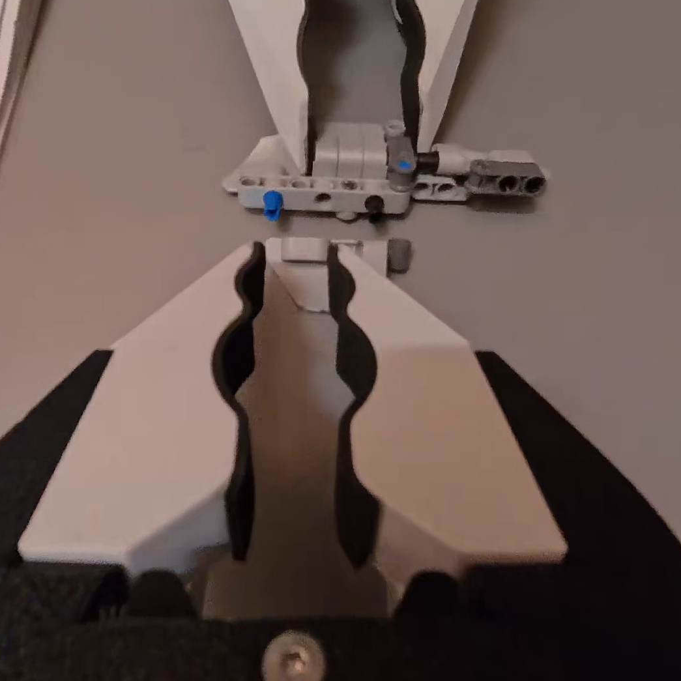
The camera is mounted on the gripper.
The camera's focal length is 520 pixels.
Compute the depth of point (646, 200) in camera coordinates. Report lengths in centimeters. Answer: 18.9cm.
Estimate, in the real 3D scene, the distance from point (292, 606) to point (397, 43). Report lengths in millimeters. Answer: 196mm.
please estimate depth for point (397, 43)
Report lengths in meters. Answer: 0.198m.
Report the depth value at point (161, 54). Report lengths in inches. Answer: 7.3in.
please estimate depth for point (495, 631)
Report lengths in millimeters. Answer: 59mm.
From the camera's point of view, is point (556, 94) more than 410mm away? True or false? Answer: False.
